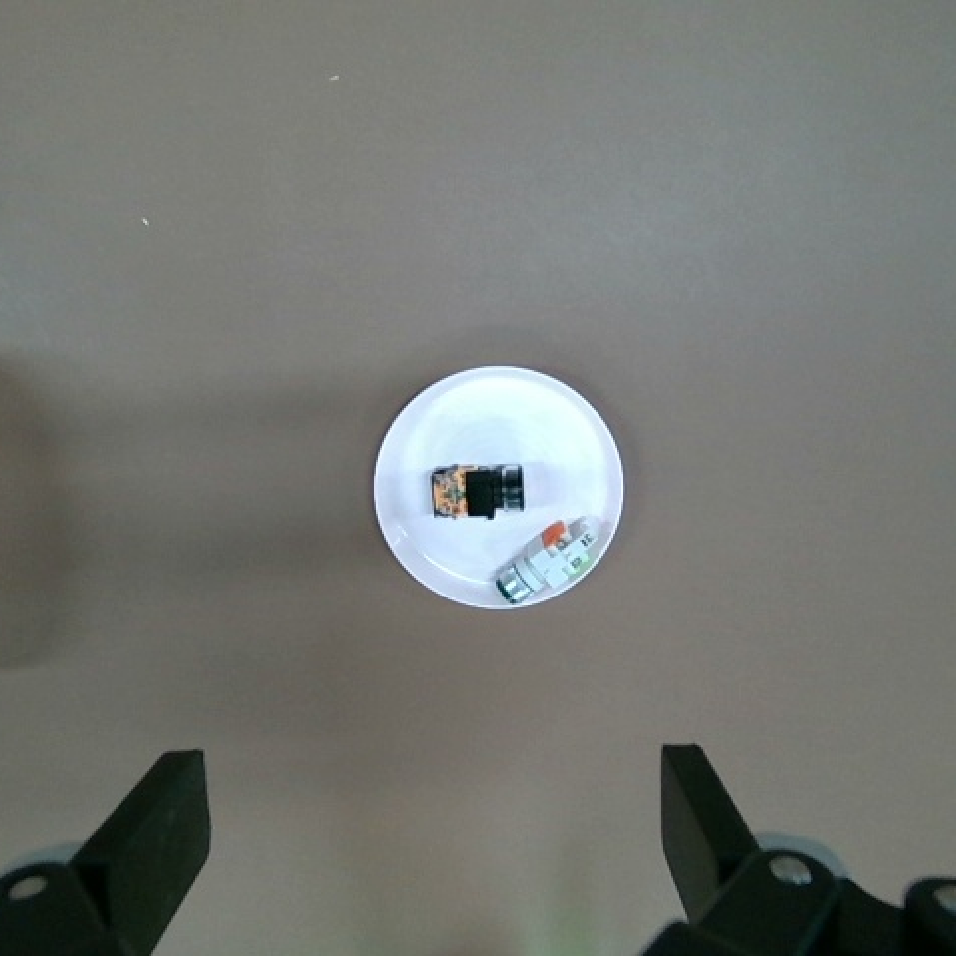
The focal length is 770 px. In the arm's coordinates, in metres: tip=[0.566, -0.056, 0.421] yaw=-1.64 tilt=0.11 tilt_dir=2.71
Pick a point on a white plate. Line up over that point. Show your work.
White plate: at (486, 417)
Spot straight below the gripper: (486, 439)
Error right in the picture ≈ 0.000 m
Error up in the picture ≈ 0.017 m
Picture right, in the arm's axes = (cos(yaw), sin(yaw)) = (cos(-1.64), sin(-1.64)) = (-0.069, -0.998)
Picture up, in the arm's axes = (-sin(yaw), cos(yaw)) = (0.998, -0.069)
Move = error right · picture right + error up · picture up = 0.000 · (-0.069, -0.998) + 0.017 · (0.998, -0.069) = (0.017, -0.001) m
New position = tip + move = (0.566, -0.056) + (0.017, -0.001) = (0.583, -0.057) m
Distance to move = √(0.017² + (-0.001)²) = 0.017 m
Lined up before the move (within 0.02 m)? 0.017 < 0.02, so yes
